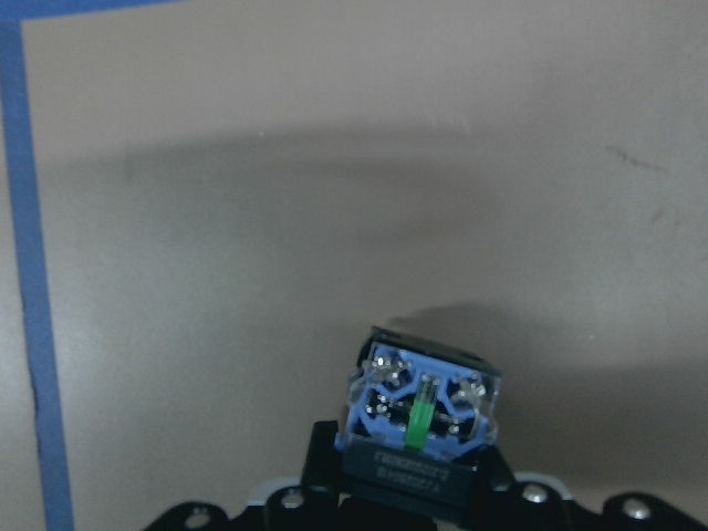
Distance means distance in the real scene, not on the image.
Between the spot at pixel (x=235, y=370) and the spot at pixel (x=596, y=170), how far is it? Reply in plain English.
Between the spot at pixel (x=596, y=170) and the spot at pixel (x=235, y=370), the distance is 12 centimeters.
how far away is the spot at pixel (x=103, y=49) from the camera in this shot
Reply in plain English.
The z-distance from the camera to the spot at pixel (x=103, y=49) is 16 centimeters.
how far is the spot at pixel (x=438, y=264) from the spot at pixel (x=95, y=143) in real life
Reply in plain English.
The direct distance between the spot at pixel (x=95, y=143) and the spot at pixel (x=438, y=264) works out to 11 centimeters.
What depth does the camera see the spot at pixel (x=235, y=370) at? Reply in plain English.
Seen from the camera, the spot at pixel (x=235, y=370) lies at a depth of 16 centimeters.
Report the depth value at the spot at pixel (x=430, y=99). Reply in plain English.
From where the picture was taken, the spot at pixel (x=430, y=99) is about 15 centimeters away.
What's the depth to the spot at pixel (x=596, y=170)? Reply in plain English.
The distance between the lens and the spot at pixel (x=596, y=170) is 15 centimeters.
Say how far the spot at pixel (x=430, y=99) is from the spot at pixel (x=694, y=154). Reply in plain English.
The real-world distance between the spot at pixel (x=430, y=99) and the spot at pixel (x=694, y=154) is approximately 8 centimeters.
